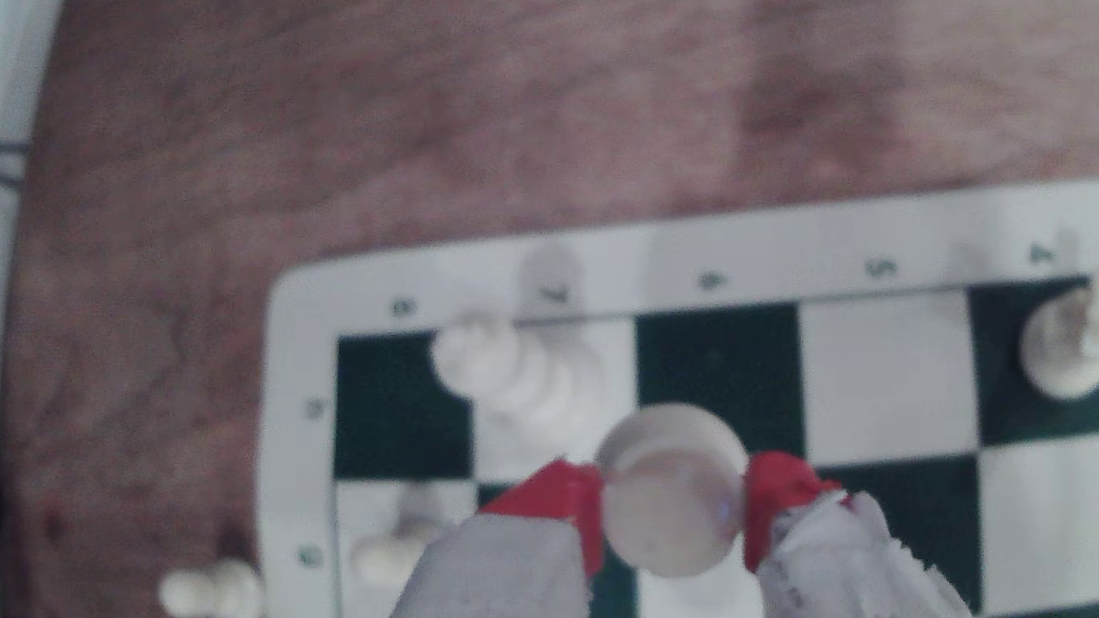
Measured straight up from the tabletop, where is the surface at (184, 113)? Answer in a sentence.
It's 0.0 centimetres up.
